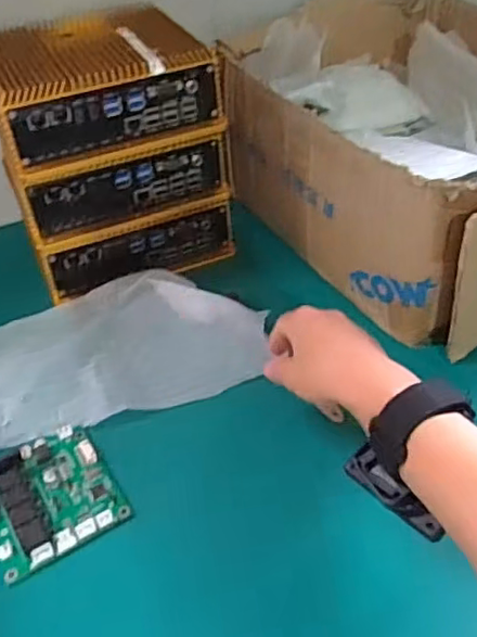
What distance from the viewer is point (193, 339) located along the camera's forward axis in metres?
0.587

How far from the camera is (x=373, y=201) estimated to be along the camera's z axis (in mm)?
530

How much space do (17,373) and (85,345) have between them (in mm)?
60

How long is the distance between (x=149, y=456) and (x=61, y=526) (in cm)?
7.7

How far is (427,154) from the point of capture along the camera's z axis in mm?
604

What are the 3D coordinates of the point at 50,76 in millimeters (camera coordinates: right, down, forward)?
(-152, -196, 543)

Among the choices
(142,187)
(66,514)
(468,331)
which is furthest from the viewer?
(142,187)

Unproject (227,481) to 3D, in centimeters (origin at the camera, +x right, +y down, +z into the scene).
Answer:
(-0.8, 11.6, 49.1)

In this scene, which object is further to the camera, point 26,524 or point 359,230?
point 359,230

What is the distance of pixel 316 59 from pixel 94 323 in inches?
14.73

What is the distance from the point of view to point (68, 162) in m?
0.568

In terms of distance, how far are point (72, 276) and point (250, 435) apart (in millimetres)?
246

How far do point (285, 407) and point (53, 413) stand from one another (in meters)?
0.188

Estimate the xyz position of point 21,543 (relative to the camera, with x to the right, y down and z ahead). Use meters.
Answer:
(-0.142, 0.147, 0.457)

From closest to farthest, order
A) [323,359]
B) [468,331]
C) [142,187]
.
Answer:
1. [323,359]
2. [468,331]
3. [142,187]

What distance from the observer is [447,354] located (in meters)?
0.565

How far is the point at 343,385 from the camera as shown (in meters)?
0.408

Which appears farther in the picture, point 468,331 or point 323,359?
point 468,331

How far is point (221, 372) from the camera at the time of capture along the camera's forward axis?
1.828 feet

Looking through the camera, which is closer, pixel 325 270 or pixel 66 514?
pixel 66 514

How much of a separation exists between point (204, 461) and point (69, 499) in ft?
0.322

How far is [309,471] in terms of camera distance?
47.8 cm

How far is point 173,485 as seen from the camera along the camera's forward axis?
1.620ft
